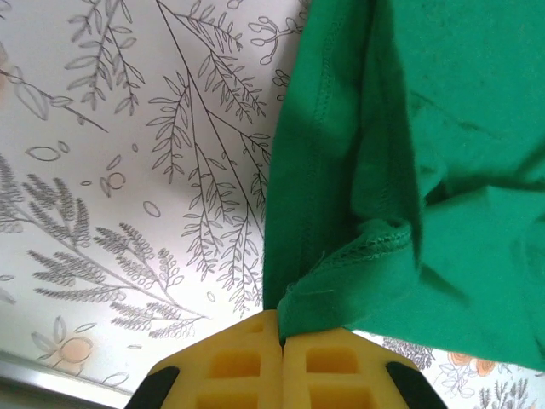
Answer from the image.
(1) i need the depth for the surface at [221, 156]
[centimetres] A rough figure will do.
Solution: 14
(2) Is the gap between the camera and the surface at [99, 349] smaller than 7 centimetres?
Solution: No
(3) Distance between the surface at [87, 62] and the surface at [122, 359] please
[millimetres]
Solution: 114
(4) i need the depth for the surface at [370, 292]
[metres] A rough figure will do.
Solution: 0.09
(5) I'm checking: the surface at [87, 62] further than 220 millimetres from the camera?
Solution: No
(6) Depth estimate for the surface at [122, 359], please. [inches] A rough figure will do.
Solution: 5
